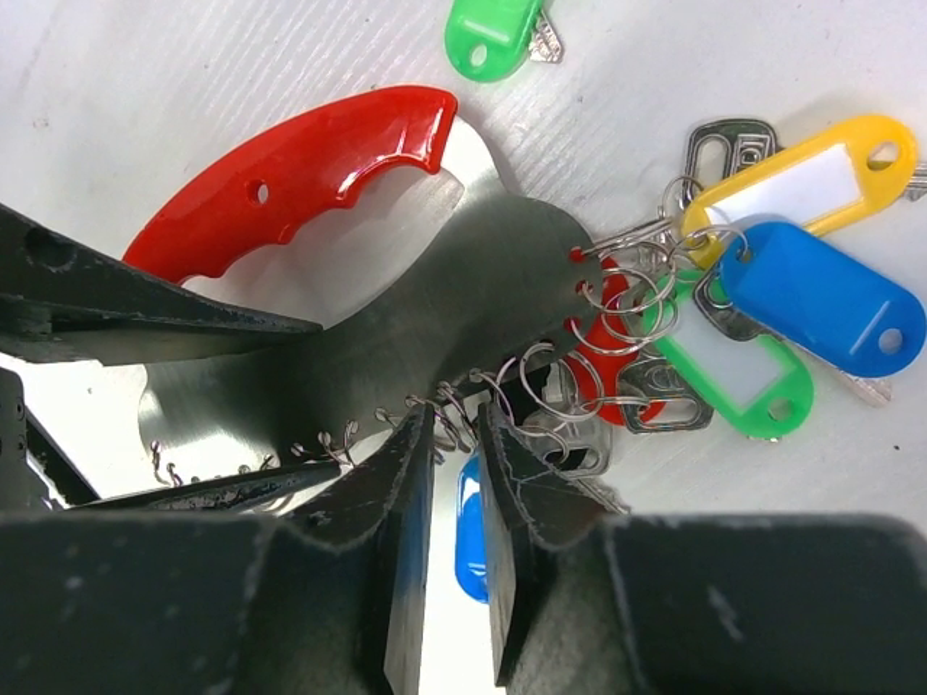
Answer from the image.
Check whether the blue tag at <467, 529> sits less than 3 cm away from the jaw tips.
no
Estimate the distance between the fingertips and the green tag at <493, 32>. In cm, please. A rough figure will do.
About 10 cm from the green tag at <493, 32>.
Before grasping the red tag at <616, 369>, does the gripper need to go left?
no
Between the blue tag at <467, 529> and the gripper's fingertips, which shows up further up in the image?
The gripper's fingertips are further up in the image.
